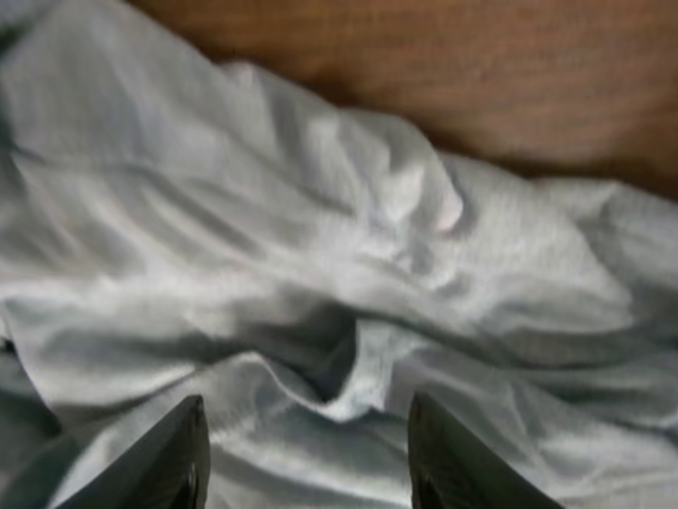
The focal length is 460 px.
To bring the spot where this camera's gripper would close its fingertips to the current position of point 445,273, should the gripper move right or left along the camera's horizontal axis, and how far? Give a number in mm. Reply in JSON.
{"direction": "right", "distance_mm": 36}

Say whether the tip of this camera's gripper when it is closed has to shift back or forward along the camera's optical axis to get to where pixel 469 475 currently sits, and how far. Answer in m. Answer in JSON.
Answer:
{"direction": "back", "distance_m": 0.032}

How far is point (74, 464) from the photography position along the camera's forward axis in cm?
13.3

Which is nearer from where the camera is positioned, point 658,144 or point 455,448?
point 455,448

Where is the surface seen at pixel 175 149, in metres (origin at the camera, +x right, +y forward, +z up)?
(-0.039, 0.107, 0.025)

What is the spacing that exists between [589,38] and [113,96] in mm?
118

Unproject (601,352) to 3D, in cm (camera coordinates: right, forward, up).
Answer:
(8.6, 15.6, -3.3)

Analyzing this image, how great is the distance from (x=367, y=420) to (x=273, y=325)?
46 mm

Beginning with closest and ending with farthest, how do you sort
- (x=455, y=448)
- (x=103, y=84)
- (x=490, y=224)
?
(x=455, y=448) → (x=103, y=84) → (x=490, y=224)

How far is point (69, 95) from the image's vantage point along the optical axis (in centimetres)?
10.2

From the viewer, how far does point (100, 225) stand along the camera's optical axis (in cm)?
11.3

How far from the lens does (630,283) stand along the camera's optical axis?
0.487ft

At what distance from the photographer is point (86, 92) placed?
10.2cm

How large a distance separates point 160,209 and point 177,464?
6.4 cm

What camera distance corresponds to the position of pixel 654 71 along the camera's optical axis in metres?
0.126

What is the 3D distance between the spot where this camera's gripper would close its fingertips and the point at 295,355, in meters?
0.049

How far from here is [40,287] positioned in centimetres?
11.6

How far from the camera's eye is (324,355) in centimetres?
14.5

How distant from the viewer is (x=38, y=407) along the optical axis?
13.9 cm

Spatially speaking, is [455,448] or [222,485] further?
[222,485]

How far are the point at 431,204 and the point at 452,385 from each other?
6.0 centimetres

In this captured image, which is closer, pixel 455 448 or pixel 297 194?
pixel 455 448

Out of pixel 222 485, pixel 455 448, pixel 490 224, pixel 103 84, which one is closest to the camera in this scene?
pixel 455 448

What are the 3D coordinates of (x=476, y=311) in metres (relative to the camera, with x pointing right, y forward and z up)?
(0.042, 0.145, -0.018)

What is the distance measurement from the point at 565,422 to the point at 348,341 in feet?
0.237

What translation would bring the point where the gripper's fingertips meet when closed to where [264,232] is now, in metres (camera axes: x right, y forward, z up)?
(-0.013, 0.023, 0.040)

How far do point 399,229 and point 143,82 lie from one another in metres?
0.071
